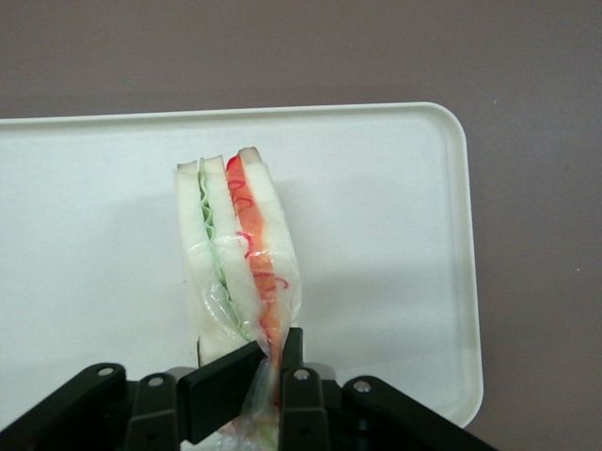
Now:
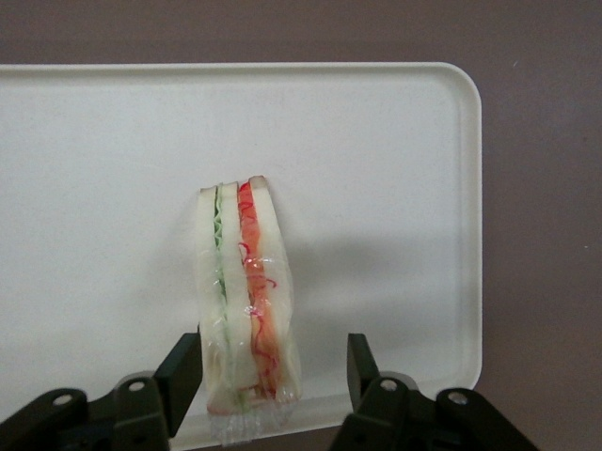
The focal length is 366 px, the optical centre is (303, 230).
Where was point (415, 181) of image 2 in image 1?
[408, 212]
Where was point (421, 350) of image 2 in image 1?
[423, 376]
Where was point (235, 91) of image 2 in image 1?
[236, 134]
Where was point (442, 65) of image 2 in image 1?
[427, 104]
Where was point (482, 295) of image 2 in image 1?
[478, 319]
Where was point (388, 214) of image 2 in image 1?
[383, 244]
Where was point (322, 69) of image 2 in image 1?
[316, 111]
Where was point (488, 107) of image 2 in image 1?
[473, 141]
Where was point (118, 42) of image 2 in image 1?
[129, 94]
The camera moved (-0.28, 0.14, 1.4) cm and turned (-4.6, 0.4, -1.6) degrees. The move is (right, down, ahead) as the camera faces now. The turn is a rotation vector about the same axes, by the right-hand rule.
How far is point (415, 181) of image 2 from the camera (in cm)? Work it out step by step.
In image 1: (408, 212)
Lens distortion: small
With the camera's turn undone = (408, 212) rotated by (4.6, -0.4, 1.6) degrees = (407, 185)
Disparity in x = 407 - 415 = -8 px, too small to triangulate
Depth by eye ≈ 27.8 cm
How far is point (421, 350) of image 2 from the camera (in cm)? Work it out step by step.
In image 1: (423, 376)
Lens distortion: small
With the camera's turn undone = (423, 376) rotated by (4.6, -0.4, 1.6) degrees = (413, 346)
Disparity in x = 413 - 421 = -8 px, too small to triangulate
Depth by eye ≈ 29.3 cm
